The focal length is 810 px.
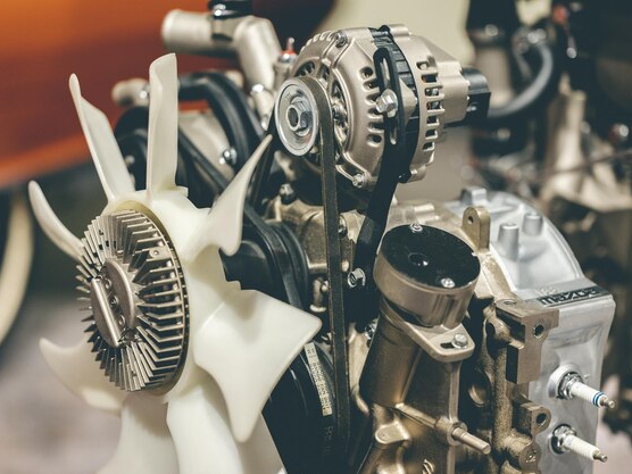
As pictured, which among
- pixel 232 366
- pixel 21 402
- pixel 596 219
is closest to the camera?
pixel 232 366

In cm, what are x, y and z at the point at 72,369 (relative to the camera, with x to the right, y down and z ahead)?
(-31, 17, 103)

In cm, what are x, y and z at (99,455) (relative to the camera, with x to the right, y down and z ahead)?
(-40, 41, 151)

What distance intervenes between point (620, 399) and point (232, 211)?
87cm

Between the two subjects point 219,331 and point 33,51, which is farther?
point 33,51

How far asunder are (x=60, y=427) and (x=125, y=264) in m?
0.86

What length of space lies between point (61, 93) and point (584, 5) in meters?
1.00

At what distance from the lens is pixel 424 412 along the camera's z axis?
2.79ft

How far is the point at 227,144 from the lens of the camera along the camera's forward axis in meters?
1.06

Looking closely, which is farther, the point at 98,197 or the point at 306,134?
the point at 98,197

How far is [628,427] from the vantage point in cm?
130

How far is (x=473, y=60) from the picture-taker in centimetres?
175

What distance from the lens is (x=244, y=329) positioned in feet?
2.65

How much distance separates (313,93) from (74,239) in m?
0.35

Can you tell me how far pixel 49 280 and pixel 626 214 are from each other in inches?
49.6

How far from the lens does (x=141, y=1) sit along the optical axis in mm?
1615

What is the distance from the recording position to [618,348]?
1339 millimetres

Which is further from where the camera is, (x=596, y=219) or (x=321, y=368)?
(x=596, y=219)

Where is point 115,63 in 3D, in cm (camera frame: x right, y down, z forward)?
(-41, -35, 165)

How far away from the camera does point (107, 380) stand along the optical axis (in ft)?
3.32

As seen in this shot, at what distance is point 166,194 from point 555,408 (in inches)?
19.1

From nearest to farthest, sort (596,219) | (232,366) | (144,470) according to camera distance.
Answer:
(232,366), (144,470), (596,219)

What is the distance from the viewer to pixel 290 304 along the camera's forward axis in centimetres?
89
